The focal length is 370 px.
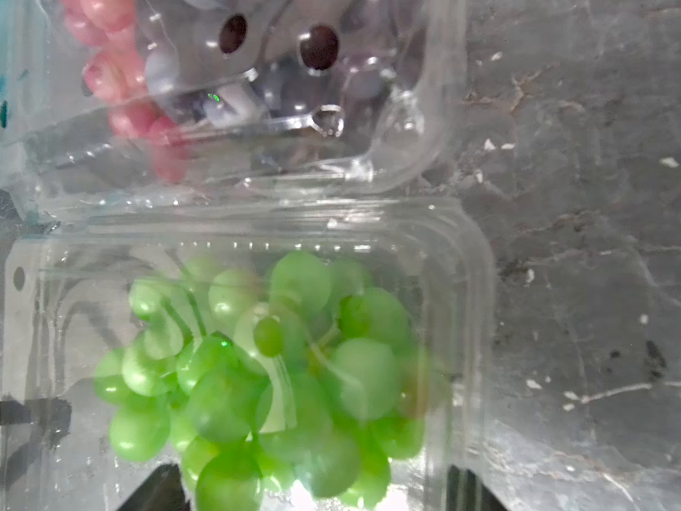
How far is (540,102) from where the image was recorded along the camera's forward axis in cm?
12.7

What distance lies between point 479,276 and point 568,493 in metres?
0.069

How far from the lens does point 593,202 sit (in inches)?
4.74

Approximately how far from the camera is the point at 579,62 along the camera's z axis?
0.123 m

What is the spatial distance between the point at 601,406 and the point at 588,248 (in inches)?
1.78

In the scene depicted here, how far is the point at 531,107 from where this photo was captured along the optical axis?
5.05 inches

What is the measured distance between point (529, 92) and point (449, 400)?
3.96 inches

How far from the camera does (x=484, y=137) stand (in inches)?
5.26

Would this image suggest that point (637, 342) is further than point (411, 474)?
No

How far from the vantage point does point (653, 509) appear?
112 millimetres

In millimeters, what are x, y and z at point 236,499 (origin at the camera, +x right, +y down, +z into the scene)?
(-27, 58, 92)

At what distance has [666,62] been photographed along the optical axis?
0.376 ft

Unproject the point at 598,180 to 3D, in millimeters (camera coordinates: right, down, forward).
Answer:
(78, -21, 120)

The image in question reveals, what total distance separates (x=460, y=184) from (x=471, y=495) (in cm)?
9.1

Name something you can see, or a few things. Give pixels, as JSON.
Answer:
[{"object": "green grapes", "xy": [267, 377]}]

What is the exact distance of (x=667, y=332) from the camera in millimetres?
112

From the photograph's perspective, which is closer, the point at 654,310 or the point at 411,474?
the point at 654,310
